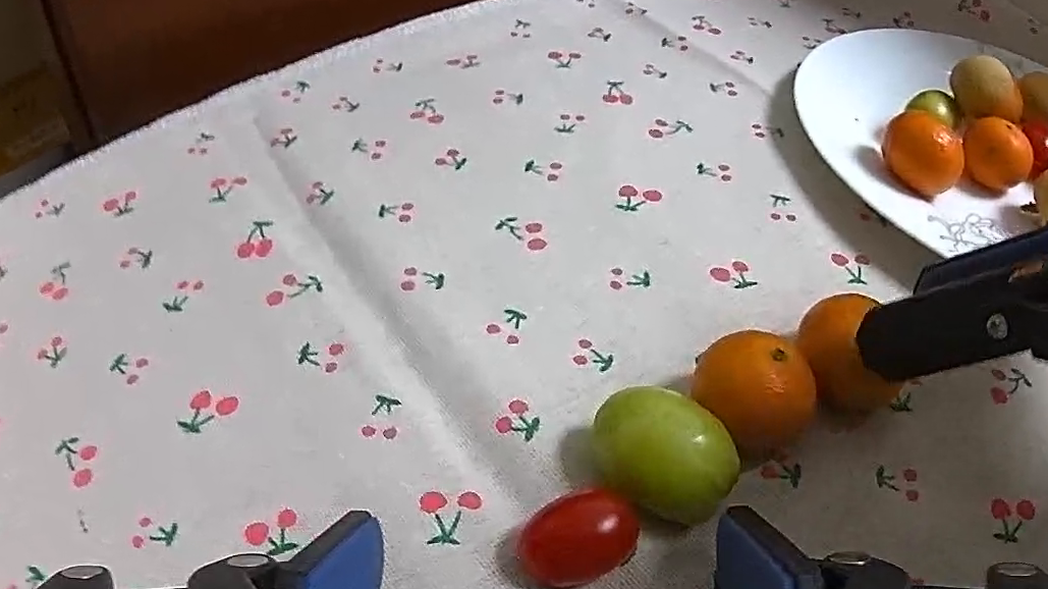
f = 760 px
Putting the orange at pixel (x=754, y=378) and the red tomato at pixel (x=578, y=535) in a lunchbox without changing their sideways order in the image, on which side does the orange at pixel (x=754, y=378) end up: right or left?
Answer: Right
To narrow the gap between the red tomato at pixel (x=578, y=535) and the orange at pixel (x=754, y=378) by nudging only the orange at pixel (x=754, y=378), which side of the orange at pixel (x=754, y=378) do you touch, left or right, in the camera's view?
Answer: Right
